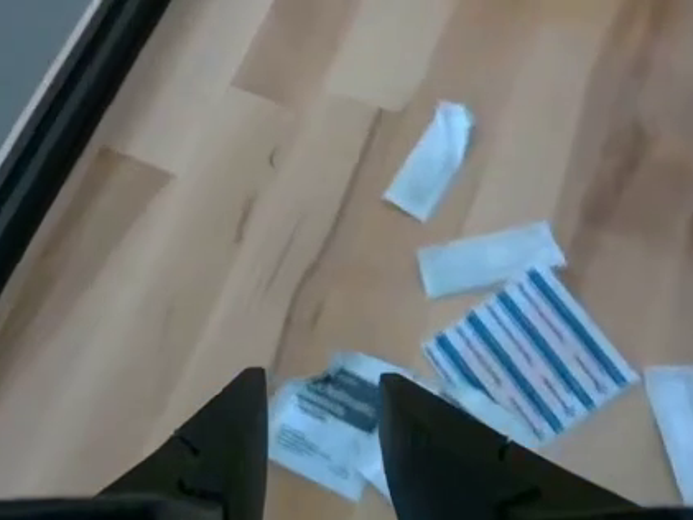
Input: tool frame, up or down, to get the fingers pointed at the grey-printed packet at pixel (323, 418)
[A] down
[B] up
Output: A
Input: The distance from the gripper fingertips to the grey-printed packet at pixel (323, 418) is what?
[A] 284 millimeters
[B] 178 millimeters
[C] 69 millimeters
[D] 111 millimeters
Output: D
